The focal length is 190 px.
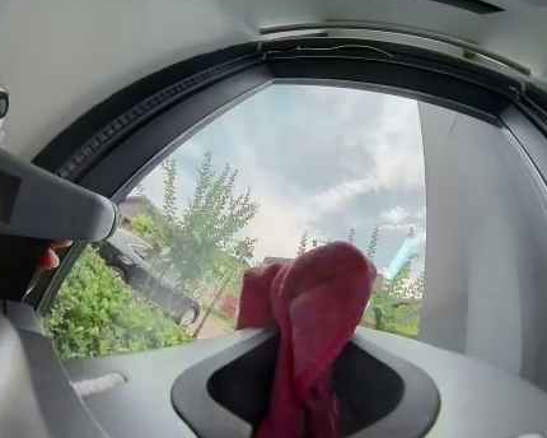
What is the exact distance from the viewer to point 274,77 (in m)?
0.51

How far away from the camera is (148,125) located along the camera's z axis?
288 mm

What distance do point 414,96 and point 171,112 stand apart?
53.2 cm

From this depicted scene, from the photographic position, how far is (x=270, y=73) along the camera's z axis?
49.5 centimetres

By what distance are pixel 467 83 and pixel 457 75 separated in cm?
3.3

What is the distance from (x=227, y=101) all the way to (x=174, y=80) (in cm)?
12.6

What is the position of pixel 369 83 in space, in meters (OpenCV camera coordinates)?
(0.222, -0.347, 0.390)

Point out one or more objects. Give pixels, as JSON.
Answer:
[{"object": "cloth", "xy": [309, 307]}]

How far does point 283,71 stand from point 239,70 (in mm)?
137

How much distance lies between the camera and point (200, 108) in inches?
14.34

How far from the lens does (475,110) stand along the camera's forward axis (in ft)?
0.89

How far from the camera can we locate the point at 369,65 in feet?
1.13

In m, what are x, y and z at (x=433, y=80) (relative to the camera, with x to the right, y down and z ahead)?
(0.335, -0.324, 0.288)

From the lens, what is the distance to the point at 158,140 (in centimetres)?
31.3

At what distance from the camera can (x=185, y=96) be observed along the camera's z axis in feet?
1.07
